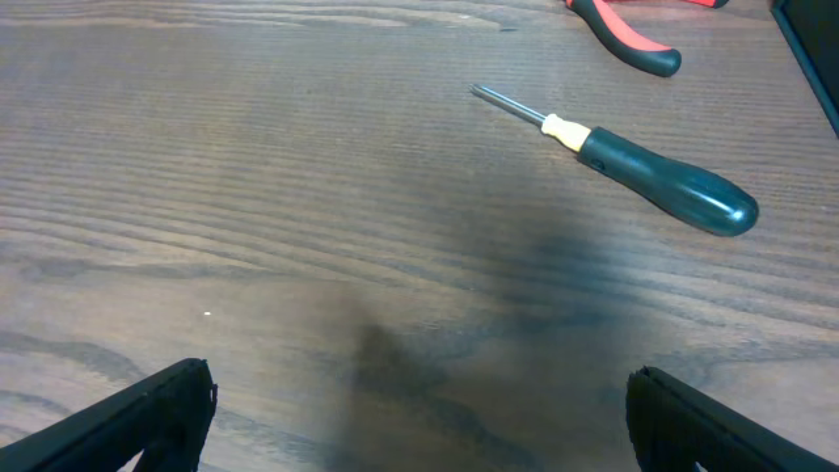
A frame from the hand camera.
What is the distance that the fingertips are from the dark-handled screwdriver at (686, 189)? It measures 0.151 m.
